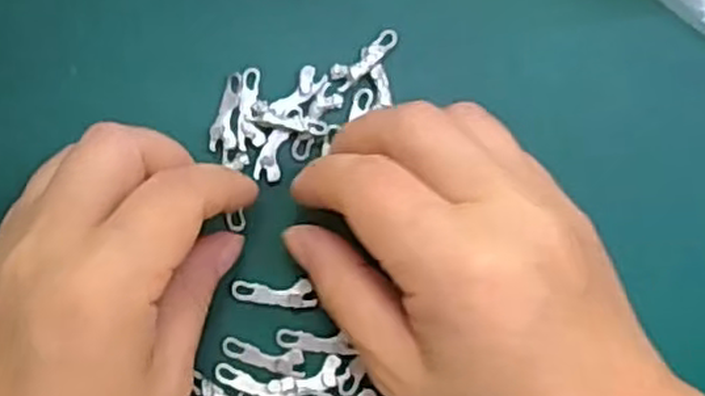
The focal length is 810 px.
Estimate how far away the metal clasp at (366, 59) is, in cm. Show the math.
Edge pixels: (332, 80), (395, 31)
Real size: about 2.8 cm
Size in the image = sqrt((395 - 332)^2 + (80 - 31)^2) = 80 px
Depth = focal length * real size / size in the image = 810 * 2.8 / 80 = 28.4 cm
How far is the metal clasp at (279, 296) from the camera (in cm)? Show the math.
Edge pixels: (232, 296), (314, 293)
Real size: about 2.8 cm
Size in the image = sqrt((314 - 232)^2 + (296 - 293)^2) = 82 px
Depth = focal length * real size / size in the image = 810 * 2.8 / 82 = 27.7 cm
